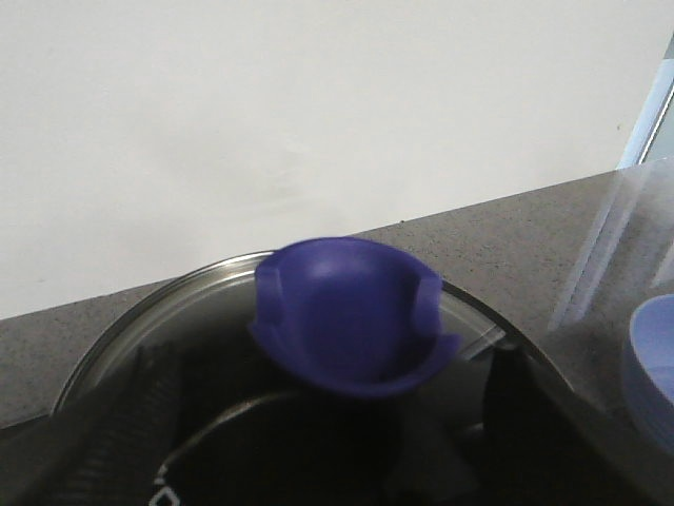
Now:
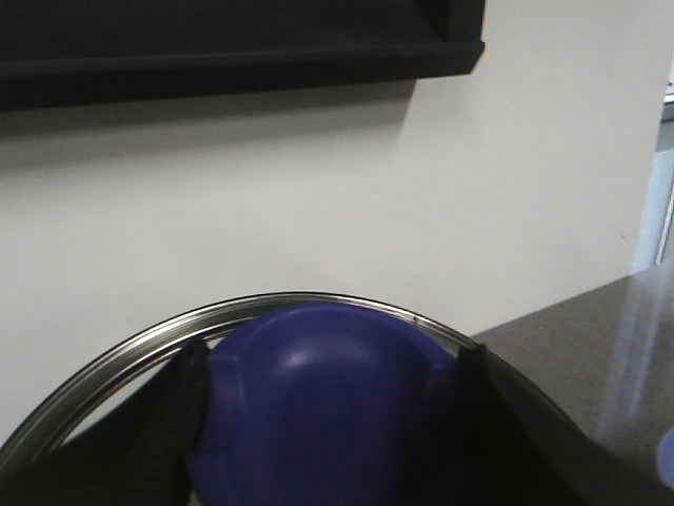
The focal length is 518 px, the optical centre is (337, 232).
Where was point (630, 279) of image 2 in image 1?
[615, 174]
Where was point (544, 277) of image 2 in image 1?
[531, 159]
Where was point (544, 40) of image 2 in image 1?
out of view
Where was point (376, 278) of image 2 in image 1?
[355, 130]
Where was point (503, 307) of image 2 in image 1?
[484, 184]
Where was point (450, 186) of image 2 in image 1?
[450, 31]
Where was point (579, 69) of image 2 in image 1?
out of view
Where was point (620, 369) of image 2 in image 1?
[593, 254]
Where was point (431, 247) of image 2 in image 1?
[419, 103]
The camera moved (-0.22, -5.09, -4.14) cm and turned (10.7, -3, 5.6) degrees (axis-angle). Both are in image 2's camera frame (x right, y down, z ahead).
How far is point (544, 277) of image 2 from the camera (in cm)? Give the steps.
Same point in image 1: (531, 159)
Lens distortion: small
Without the rotation = (531, 159) rotated by (-10.7, 3, -5.6) degrees = (557, 236)
Parallax in y = 236 - 277 = -41 px
Pixels from centre = 236 - 232 = 4 px
Depth = (focal length * move down - pixels from centre * move ahead) / parallax = (518 * (-5.09) - 4 * (-4.14)) / (-41) = (-2636.62 - (-16.56)) / (-41) = -2620.06 / (-41) = 63.9 cm
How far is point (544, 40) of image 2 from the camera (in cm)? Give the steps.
Same point in image 1: out of view, so can't triangulate
Depth by eye: about 50.8 cm
